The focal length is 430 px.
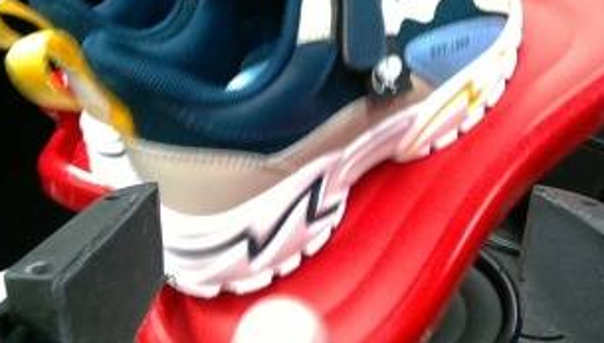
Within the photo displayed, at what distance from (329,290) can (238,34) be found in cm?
11.9

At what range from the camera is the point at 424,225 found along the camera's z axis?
0.179 meters

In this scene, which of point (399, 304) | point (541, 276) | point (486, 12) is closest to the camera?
point (541, 276)

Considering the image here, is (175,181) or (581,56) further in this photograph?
(581,56)

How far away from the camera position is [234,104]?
0.152 meters

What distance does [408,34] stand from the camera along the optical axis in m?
0.177

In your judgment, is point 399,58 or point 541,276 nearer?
point 541,276

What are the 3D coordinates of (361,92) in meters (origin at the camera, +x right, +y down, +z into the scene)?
(0.023, -0.031, 0.167)

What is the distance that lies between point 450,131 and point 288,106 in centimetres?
8.6

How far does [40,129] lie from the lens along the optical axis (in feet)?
3.623

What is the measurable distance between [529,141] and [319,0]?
0.108 metres

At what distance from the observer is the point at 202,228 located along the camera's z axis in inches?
6.66

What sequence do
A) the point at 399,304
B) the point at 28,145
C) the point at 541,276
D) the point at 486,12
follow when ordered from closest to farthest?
the point at 541,276, the point at 399,304, the point at 486,12, the point at 28,145

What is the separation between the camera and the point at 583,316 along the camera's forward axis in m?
0.079

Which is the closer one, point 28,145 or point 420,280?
point 420,280

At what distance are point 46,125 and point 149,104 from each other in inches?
44.68

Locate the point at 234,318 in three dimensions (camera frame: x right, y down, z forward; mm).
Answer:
(-28, 61, 177)

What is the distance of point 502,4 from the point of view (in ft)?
0.666

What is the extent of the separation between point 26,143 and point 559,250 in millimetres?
1267

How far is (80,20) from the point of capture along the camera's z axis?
0.189 meters

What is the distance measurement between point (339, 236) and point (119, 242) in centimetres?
12.8

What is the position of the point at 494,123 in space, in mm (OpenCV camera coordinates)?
(90, -22, 201)

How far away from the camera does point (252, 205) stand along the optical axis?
171mm
